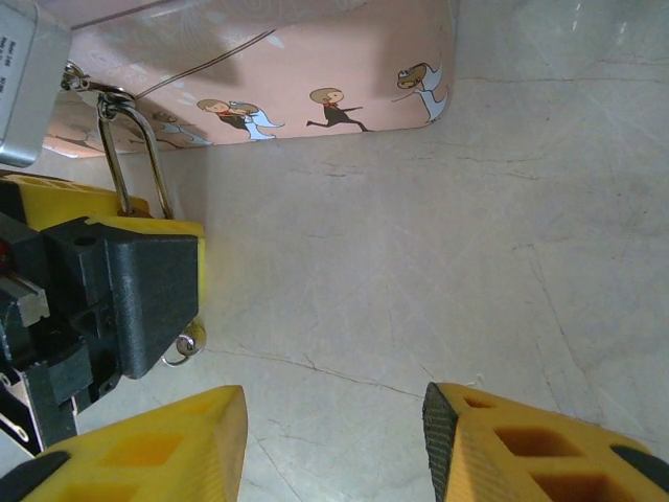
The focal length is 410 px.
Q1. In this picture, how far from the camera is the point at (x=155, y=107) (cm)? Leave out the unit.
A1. 16.6

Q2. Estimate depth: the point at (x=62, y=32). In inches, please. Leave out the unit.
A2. 4.6

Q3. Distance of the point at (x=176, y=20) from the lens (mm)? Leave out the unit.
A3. 111

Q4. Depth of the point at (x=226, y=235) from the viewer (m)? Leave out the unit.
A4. 0.195

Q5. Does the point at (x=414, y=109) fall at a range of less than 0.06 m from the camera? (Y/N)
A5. N

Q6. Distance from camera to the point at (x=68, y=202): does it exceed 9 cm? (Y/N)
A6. Y

